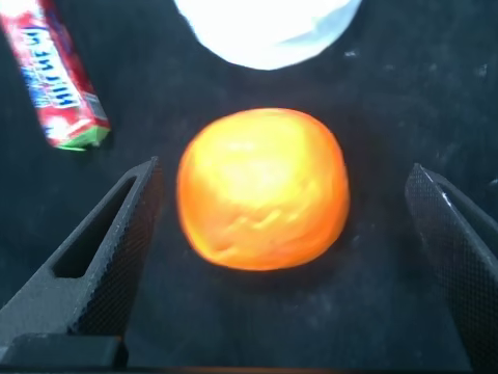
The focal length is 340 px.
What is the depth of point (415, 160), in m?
0.17
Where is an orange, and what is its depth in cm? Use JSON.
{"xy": [263, 185], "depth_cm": 12.0}
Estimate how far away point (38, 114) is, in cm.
20.4
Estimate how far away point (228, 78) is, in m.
0.19
